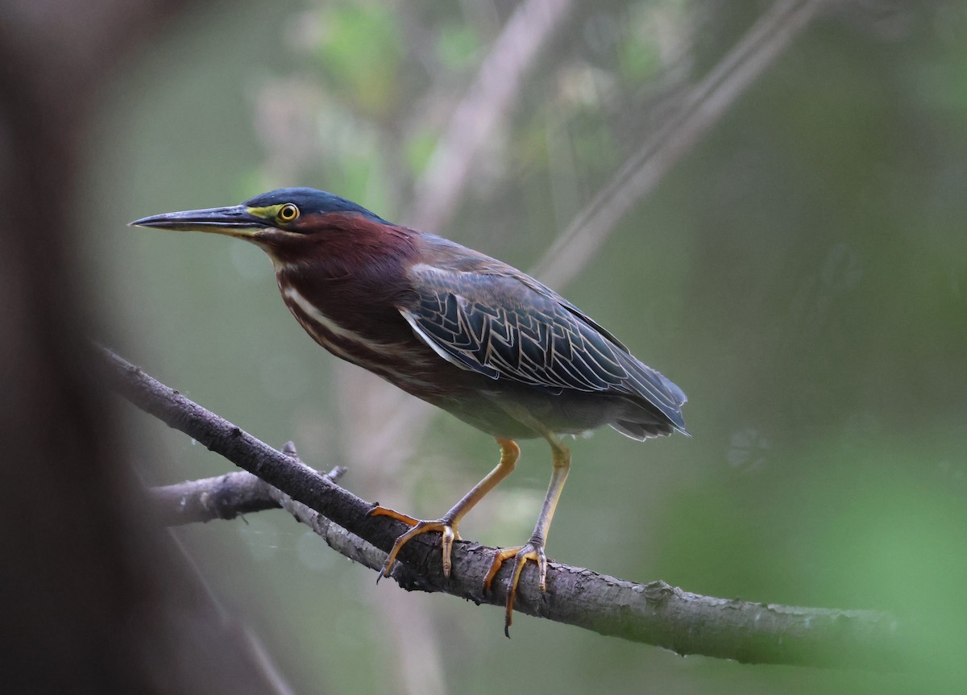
How far does the camera sit from the green heron?
[1] 7939 millimetres
[2] 1646 millimetres
[3] 749 millimetres
[4] 3615 millimetres
3
